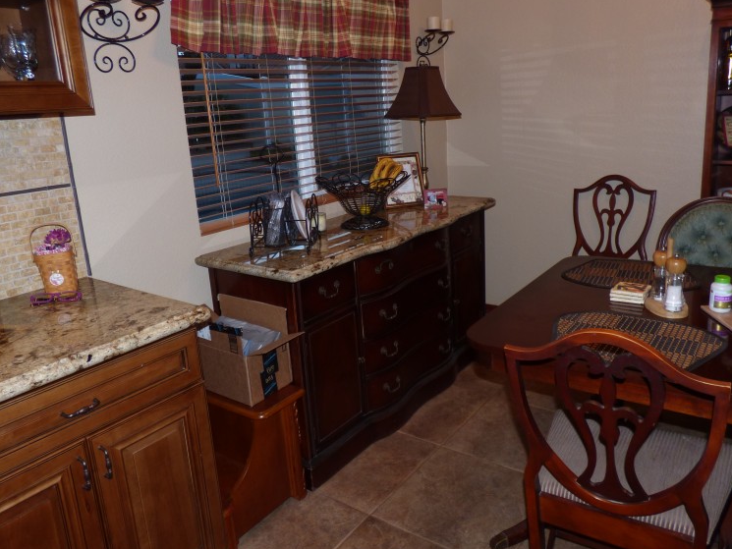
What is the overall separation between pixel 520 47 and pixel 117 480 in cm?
305

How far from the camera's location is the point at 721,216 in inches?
89.5

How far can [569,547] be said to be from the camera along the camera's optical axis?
1.99 m

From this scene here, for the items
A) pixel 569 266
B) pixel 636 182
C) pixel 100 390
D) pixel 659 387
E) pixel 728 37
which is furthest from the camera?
pixel 636 182

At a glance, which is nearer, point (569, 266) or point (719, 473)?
point (719, 473)

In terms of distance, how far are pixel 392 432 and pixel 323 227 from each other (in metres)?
0.99

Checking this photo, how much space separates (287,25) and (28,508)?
2011 mm

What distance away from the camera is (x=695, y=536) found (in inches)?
53.0

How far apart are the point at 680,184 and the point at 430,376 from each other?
1684mm

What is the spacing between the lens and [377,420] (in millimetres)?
2573

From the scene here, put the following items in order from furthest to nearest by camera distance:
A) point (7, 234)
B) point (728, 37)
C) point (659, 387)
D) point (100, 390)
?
point (728, 37), point (7, 234), point (100, 390), point (659, 387)

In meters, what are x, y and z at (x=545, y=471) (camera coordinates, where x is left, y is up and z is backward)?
(-0.49, -0.53, -1.59)

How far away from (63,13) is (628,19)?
2722 millimetres

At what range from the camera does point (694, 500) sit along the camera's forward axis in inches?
51.4

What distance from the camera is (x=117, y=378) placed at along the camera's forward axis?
149cm

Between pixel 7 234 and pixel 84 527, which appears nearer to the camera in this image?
pixel 84 527

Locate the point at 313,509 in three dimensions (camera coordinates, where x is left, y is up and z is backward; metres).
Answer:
(0.19, -0.88, -2.24)

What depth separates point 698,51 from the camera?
9.38 feet

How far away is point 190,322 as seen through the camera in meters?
1.61

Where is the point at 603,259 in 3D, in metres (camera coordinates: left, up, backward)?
(-0.93, 0.06, -2.27)

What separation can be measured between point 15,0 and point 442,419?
2.30 m

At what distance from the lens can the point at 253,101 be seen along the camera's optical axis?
254 cm

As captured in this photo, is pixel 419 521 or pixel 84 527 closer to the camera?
pixel 84 527
